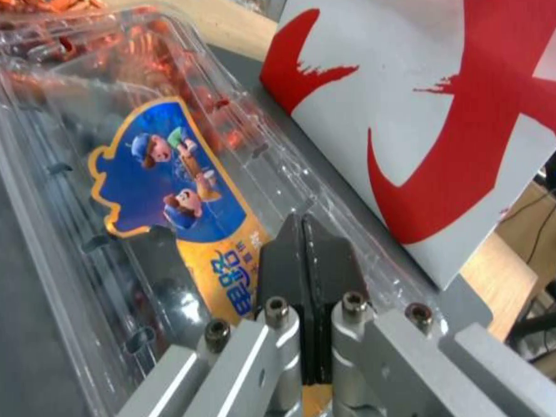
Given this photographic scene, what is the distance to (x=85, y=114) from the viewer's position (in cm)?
19.2

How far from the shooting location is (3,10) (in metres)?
0.217

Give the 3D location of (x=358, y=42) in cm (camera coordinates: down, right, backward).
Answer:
(-12.2, 7.9, -29.8)

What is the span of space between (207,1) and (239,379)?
1.952 ft

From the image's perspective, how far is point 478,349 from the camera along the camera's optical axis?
77 mm

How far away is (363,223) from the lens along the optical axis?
0.307 meters

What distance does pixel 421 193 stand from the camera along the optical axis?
11.18 inches

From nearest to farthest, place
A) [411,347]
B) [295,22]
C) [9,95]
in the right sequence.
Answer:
[411,347] → [9,95] → [295,22]

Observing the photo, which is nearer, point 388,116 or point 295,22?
point 388,116

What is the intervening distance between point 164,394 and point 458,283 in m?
0.335

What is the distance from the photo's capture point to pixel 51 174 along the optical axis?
16.5cm

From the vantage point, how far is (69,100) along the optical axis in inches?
7.63

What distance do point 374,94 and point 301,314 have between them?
9.45 inches

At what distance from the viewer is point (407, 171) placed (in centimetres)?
28.8

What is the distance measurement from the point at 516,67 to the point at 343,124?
0.147 metres

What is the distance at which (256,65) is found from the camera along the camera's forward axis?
44.8 cm

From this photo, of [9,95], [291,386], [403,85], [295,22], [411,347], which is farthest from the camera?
[295,22]

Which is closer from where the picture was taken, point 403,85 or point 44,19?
point 44,19

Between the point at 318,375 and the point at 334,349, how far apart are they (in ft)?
0.047

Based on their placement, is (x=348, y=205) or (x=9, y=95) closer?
(x=9, y=95)

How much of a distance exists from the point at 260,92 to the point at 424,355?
35.2 cm

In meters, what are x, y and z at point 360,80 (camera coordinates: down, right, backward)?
(-0.095, 0.082, -0.302)

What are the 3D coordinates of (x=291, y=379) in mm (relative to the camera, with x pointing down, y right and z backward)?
(41, 4, -96)
